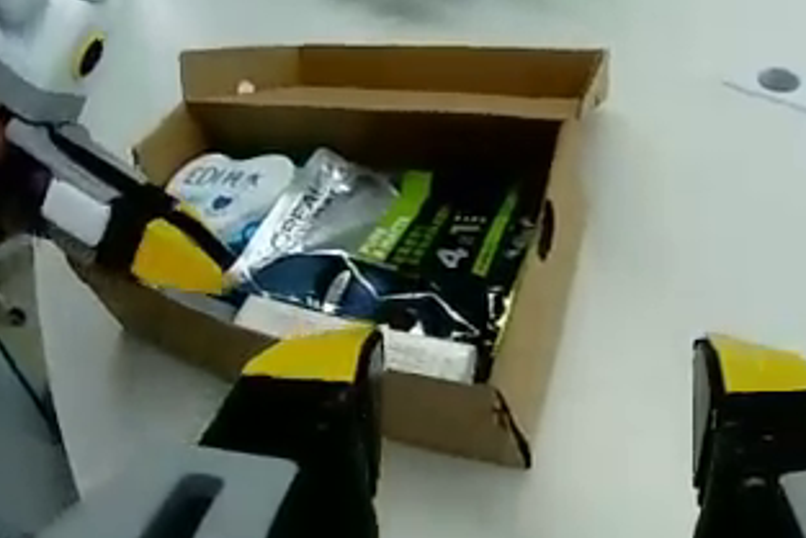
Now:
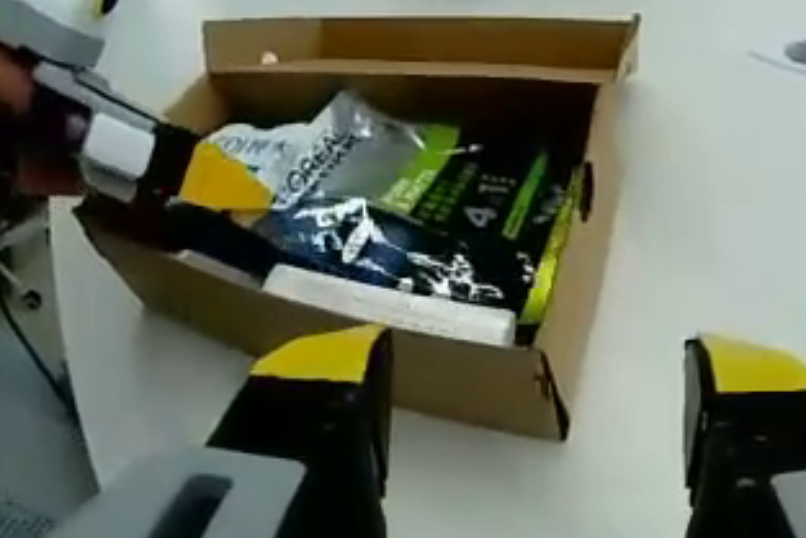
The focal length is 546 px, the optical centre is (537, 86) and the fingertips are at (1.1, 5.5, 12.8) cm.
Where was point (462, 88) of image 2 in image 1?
[432, 125]
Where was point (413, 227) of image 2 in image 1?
[387, 273]
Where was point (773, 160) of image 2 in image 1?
[742, 190]
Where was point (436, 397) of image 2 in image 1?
[403, 428]
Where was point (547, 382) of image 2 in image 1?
[504, 415]
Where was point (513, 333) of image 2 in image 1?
[478, 367]
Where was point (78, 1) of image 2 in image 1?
[57, 65]
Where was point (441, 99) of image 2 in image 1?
[412, 137]
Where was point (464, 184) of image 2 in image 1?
[437, 227]
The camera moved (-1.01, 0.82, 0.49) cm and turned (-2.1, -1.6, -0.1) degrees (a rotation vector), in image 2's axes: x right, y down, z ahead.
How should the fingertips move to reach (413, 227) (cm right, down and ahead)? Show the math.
In image 1: (387, 273)
Lens distortion: too large to triangulate
Estimated depth ≈ 24.7 cm
Right of the camera ≈ -5.9 cm
Down from the camera ≈ 6.7 cm
Offset = (right, down, depth) - fingertips = (-5.9, 6.7, 24.7) - (1.1, 5.5, 12.8) = (-7.0, 1.2, 11.9) cm
Between the fingers? no
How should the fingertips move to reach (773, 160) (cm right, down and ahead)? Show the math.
In image 1: (742, 190)
Lens distortion: too large to triangulate
Estimated depth ≈ 33.4 cm
Right of the camera ≈ 15.6 cm
Down from the camera ≈ 4.9 cm
Offset = (right, down, depth) - fingertips = (15.6, 4.9, 33.4) - (1.1, 5.5, 12.8) = (14.5, -0.6, 20.6) cm
Between the fingers? no
